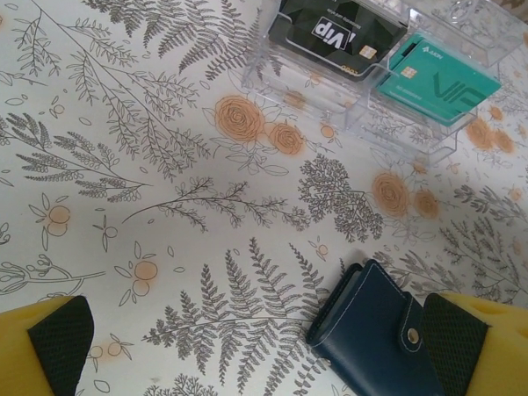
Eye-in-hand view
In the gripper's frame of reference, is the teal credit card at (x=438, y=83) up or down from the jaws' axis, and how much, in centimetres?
Up by 2.5 centimetres.

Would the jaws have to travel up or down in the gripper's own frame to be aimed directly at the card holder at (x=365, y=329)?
Down.

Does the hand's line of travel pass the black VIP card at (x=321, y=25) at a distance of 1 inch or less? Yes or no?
No.

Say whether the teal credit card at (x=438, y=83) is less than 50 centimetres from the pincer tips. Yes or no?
Yes.

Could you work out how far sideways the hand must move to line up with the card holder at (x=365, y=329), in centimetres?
Right by 7.3 centimetres.

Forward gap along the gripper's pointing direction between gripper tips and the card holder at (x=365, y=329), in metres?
0.090 metres.

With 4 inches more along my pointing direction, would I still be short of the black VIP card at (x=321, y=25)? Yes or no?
Yes.

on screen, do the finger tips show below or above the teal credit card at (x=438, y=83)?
Below.

